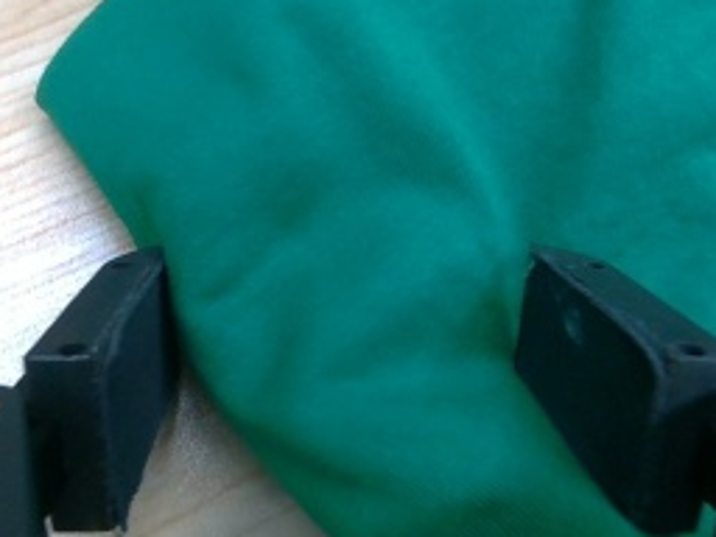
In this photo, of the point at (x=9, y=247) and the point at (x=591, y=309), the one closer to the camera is the point at (x=591, y=309).
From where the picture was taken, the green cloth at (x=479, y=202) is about one hundred five millimetres away.
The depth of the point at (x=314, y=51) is one hundred one millimetres.
